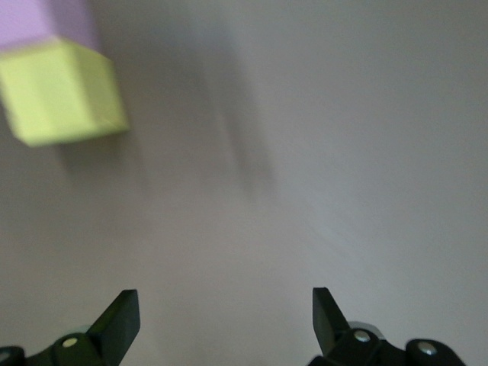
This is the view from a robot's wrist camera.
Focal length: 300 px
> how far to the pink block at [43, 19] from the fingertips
~22.1 cm
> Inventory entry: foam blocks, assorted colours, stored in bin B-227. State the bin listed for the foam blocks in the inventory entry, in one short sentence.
The foam blocks are stored in bin B-227.
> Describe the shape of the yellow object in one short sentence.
It is shaped like a cube.
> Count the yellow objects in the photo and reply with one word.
One
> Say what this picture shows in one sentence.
A yellow block and a purple block sit at the upper left of a plain grey surface, with two black gripper fingers at the bottom edge.
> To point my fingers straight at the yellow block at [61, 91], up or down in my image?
up
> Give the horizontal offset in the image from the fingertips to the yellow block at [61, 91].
left 12.3 cm
